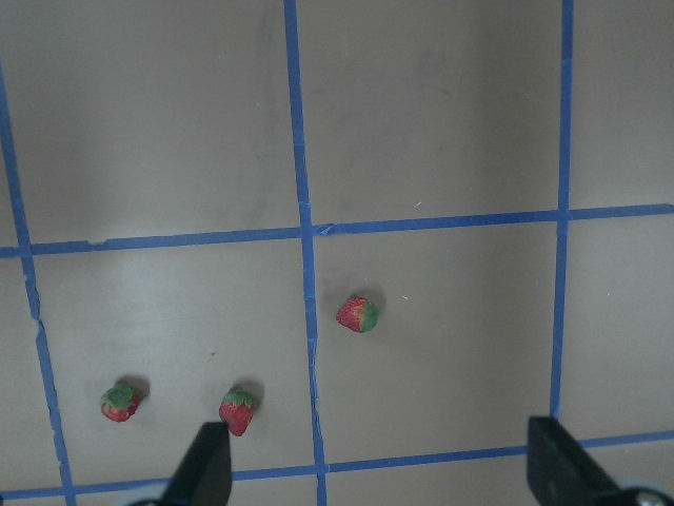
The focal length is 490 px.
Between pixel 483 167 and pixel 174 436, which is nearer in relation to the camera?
pixel 483 167

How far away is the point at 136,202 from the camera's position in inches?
16.17

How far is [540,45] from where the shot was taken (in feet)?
1.338

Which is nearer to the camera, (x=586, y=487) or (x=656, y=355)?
(x=586, y=487)

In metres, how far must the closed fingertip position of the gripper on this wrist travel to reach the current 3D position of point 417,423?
0.330

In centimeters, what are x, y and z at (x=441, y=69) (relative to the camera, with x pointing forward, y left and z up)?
(40.6, -8.6, 15.5)

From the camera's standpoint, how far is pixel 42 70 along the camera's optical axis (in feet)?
1.266

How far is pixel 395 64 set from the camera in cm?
40.3

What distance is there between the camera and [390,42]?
15.72 inches

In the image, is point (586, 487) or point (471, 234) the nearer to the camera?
point (586, 487)

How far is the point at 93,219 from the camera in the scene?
41.1 centimetres

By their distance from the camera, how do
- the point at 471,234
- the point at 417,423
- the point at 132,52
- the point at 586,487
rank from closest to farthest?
the point at 586,487, the point at 132,52, the point at 471,234, the point at 417,423

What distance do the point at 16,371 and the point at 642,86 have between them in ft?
1.975

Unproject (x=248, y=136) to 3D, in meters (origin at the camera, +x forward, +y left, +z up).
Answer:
(0.406, 0.075, 0.098)

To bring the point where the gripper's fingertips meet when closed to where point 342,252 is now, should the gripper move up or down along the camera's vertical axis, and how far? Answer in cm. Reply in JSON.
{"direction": "up", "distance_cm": 6.0}

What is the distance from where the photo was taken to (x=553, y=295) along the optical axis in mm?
452

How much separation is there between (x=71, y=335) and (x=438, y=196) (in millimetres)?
345

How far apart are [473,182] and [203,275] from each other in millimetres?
249

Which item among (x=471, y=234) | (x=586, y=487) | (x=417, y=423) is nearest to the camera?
(x=586, y=487)

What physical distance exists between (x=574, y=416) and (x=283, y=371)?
288 millimetres

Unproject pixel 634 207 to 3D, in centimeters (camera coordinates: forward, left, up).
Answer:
(44.0, -26.8, 4.3)

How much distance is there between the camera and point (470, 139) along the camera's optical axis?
1.375 ft

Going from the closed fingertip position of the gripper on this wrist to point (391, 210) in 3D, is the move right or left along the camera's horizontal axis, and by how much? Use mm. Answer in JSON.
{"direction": "right", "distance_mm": 34}

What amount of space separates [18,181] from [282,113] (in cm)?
22.5

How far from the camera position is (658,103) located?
0.423 meters

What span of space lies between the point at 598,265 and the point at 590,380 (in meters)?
0.114

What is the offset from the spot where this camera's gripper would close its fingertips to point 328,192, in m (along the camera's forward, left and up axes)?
(0.259, 0.021, 0.111)
